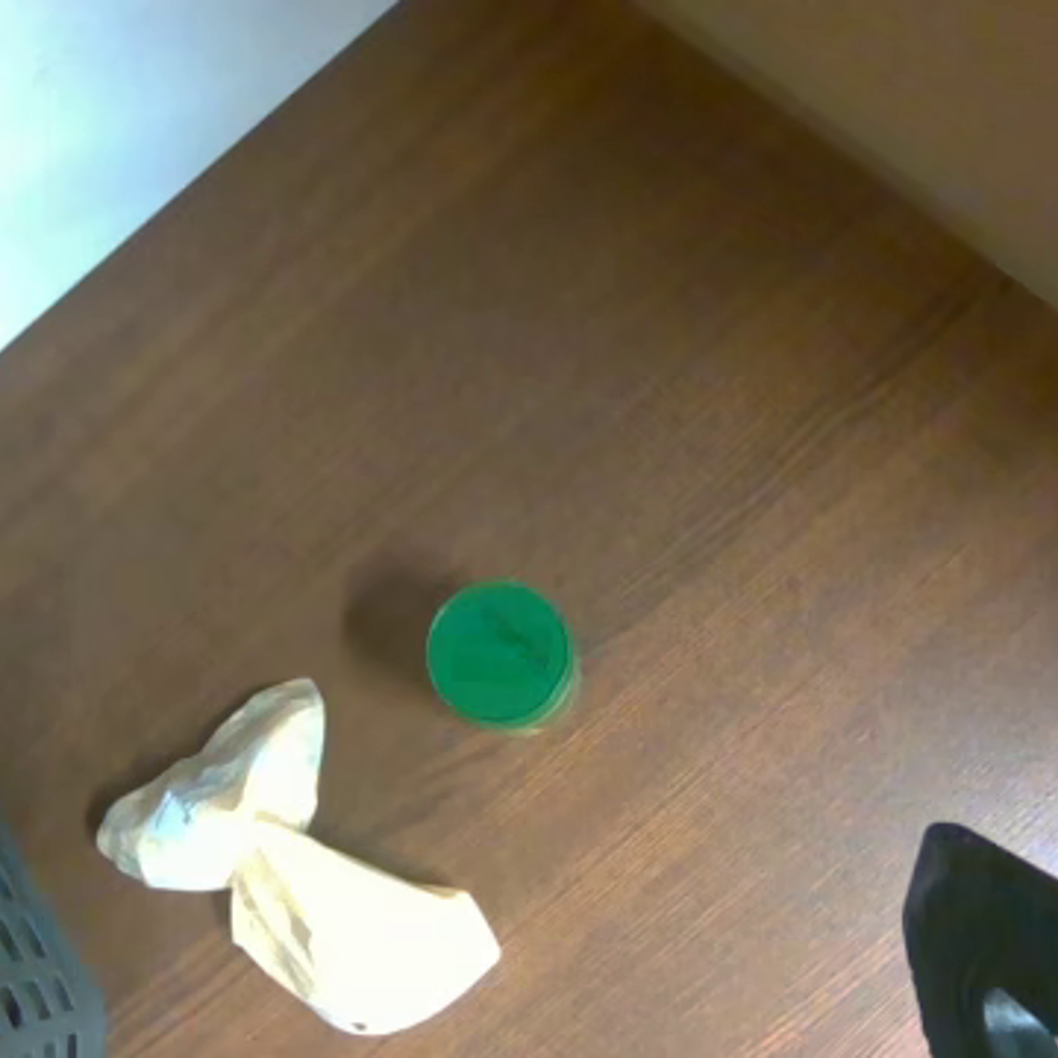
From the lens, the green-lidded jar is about 44 cm away.
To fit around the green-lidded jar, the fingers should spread 7 cm.
